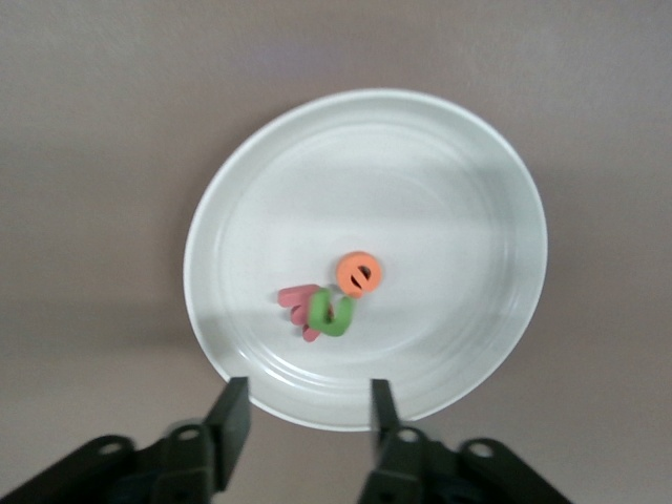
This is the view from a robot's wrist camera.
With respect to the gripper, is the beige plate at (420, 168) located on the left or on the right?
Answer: From what I can see, right.
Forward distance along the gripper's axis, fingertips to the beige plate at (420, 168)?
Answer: 7 centimeters in the pointing direction.
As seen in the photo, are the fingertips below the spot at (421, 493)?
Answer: No.
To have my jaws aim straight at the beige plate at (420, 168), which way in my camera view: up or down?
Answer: It's up.
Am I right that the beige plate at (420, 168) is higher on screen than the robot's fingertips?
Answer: Yes.
